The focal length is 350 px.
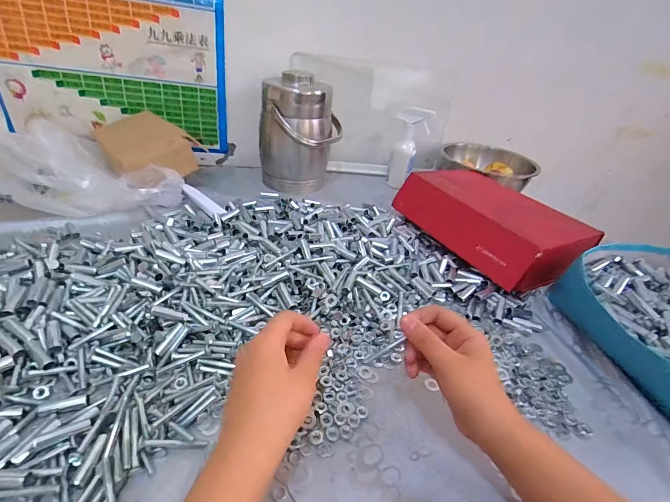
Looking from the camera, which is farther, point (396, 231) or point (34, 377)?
point (396, 231)

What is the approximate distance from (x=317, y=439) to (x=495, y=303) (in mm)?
335

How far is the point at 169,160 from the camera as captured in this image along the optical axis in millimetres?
690

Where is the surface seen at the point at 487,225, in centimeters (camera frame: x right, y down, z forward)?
(24.5, -4.2, 56.7)

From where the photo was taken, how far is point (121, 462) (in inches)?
11.54

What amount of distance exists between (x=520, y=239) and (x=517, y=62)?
44.20 inches

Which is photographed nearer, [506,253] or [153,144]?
[506,253]

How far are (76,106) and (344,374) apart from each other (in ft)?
2.726

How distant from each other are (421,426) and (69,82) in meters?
0.934

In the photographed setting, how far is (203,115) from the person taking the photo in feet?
2.758

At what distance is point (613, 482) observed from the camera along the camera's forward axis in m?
0.330

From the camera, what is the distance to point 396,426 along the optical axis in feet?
1.164

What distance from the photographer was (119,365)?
1.225ft

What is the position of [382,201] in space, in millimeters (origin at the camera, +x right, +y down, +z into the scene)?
(110, -114, 813)

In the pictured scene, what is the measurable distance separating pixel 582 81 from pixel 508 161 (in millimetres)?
517

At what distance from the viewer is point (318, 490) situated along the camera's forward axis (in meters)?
0.299

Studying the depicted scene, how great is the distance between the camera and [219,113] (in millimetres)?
845

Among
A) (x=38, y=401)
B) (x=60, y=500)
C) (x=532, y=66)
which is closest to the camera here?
(x=60, y=500)

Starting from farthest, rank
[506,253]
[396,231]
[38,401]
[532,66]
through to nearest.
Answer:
[532,66] > [396,231] > [506,253] > [38,401]

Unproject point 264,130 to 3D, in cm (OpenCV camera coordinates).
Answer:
(-15.1, -25.8, 75.7)

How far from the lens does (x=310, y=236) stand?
563 millimetres

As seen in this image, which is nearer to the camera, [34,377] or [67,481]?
[67,481]

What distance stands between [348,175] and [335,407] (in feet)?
2.166
